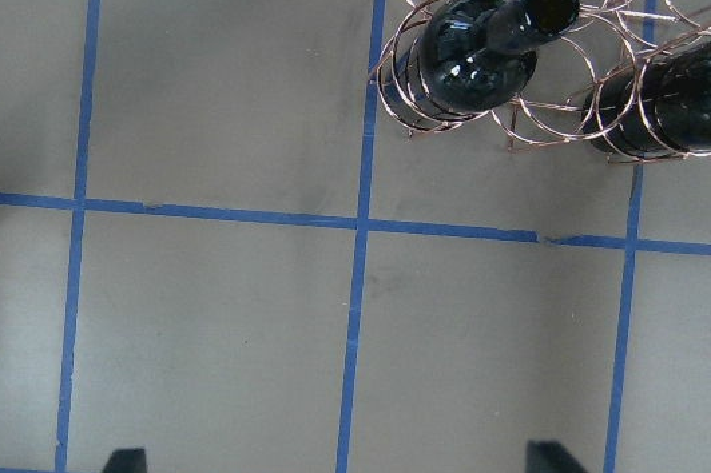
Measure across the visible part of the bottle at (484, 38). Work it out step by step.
Real size: about 6.6 cm
Edge pixels: (442, 6), (531, 75)
Apparent size = sqrt((531 - 442)^2 + (75 - 6)^2) = 113 px
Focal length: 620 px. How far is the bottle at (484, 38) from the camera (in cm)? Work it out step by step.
Distance = focal length * real size / apparent size = 620 * 6.6 / 113 = 36.2 cm
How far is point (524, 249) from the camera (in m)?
0.536
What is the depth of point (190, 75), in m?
0.526
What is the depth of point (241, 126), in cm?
52.8
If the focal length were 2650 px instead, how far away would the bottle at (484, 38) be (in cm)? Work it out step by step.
Distance = focal length * real size / apparent size = 2650 * 6.6 / 113 = 154.8 cm
